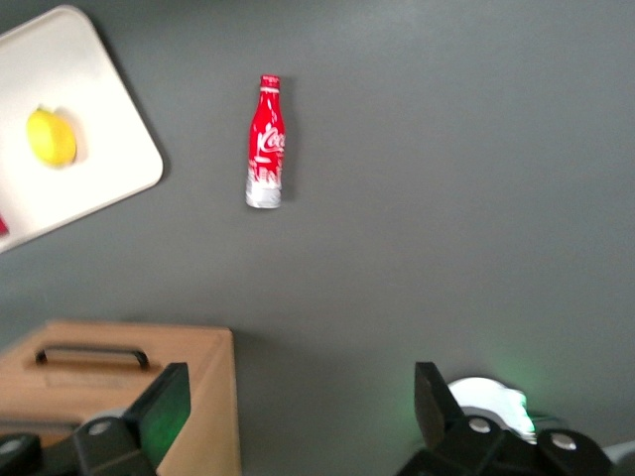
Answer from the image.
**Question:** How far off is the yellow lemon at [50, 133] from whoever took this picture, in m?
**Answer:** Its depth is about 0.550 metres.

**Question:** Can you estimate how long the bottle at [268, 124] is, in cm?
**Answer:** Somewhere around 18.5 centimetres.

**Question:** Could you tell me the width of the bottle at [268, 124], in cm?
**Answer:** The bottle at [268, 124]: about 4.9 centimetres.

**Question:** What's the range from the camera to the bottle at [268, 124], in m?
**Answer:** It's roughly 0.527 metres from the lens.

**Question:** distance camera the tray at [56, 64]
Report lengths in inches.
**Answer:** Maybe 22.1 inches.

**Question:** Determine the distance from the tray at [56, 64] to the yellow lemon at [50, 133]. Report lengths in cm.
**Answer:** ~10.6 centimetres

